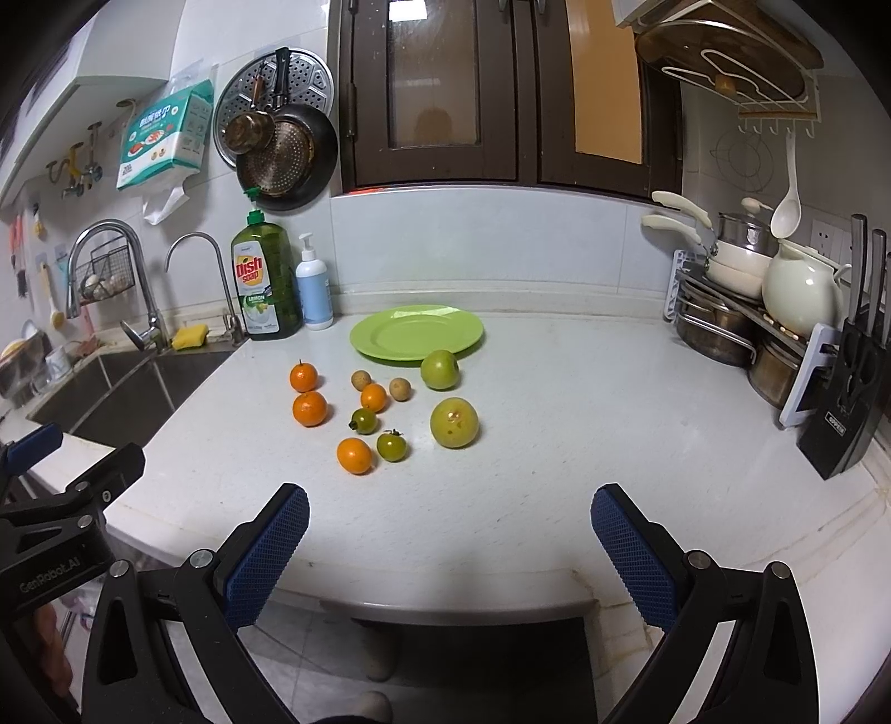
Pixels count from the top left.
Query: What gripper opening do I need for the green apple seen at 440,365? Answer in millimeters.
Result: Around 47 mm
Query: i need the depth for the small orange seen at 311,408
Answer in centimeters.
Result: Around 36.5 cm
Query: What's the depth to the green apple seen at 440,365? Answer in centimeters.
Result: Around 41.8 cm
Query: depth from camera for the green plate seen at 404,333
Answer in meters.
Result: Around 0.587 m
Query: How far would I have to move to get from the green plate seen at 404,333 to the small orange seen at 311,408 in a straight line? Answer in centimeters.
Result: Around 26.2 cm
